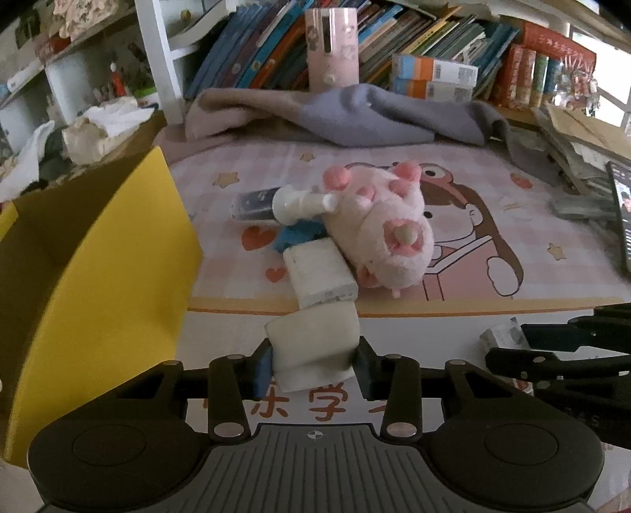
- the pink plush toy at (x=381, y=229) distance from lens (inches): 7.4
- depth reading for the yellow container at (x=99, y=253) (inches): 4.9
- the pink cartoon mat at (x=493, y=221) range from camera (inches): 10.9
